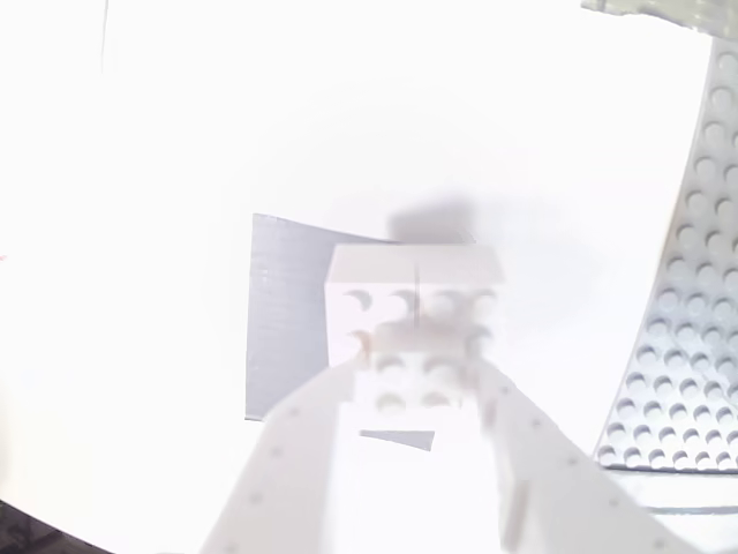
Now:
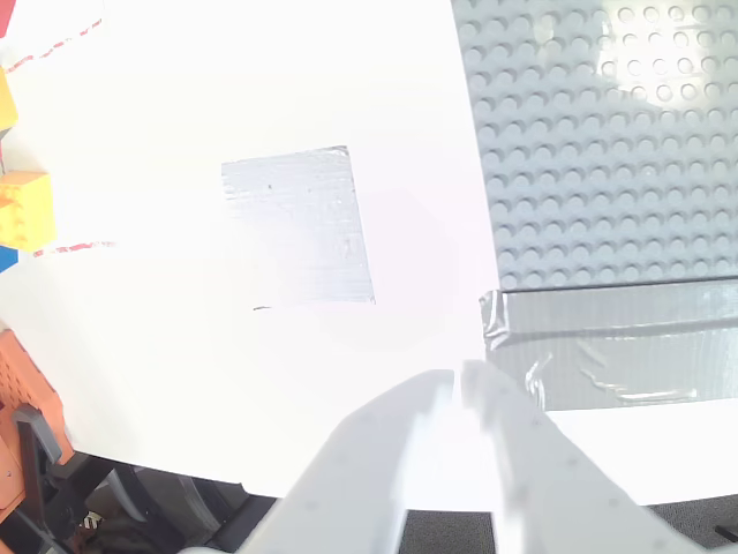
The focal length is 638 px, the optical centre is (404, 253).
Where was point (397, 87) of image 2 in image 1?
[583, 203]
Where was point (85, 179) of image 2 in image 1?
[16, 160]
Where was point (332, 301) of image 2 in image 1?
[369, 439]
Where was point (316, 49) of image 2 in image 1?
[486, 102]
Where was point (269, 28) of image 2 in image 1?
[419, 38]
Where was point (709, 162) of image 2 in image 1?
out of view
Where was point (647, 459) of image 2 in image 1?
out of view
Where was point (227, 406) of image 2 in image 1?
[166, 505]
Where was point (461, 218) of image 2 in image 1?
[588, 385]
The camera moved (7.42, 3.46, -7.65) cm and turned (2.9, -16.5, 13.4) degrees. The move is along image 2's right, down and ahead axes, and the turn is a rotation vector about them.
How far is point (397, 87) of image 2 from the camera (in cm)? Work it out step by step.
In image 1: (583, 203)
Lens distortion: too large to triangulate
Estimated depth ~ 19.4 cm
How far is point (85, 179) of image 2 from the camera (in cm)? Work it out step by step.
In image 1: (16, 160)
Lens distortion: too large to triangulate
Estimated depth ~ 24.1 cm
